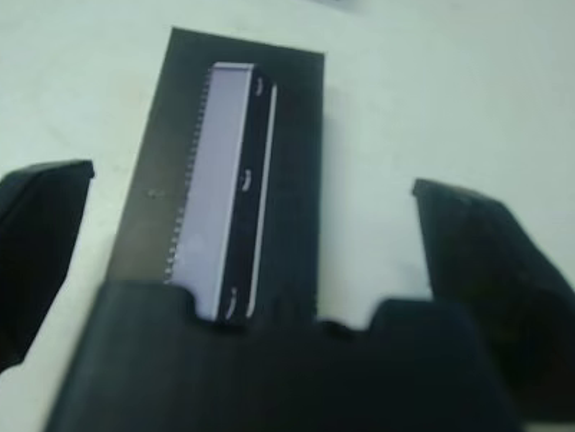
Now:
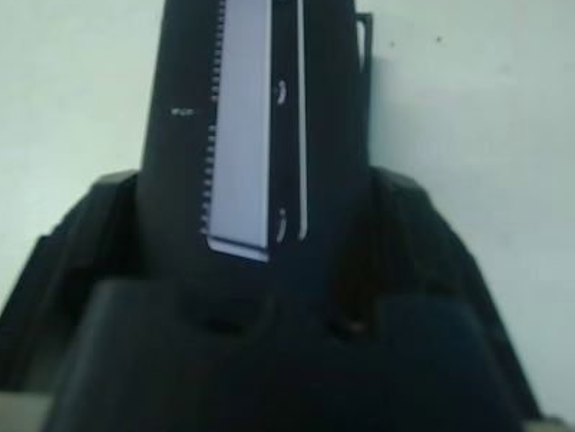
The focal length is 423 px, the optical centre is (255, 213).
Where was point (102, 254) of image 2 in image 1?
on the gripper
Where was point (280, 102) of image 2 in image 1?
moved
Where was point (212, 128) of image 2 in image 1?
moved
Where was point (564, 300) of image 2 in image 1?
[493, 48]
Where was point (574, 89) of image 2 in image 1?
out of view
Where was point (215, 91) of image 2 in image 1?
moved
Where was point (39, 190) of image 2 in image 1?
out of view
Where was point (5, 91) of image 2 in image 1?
out of view
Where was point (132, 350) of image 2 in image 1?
on the gripper
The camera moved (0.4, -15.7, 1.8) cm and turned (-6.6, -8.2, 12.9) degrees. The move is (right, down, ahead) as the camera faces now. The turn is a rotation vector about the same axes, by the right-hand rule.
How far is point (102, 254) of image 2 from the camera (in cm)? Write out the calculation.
Match in image 1: it moves with the camera, so can't triangulate
Estimated depth ≈ 7.9 cm
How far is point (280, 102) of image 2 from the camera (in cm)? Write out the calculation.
Match in image 1: it moved, so can't triangulate
Estimated depth ≈ 10.4 cm
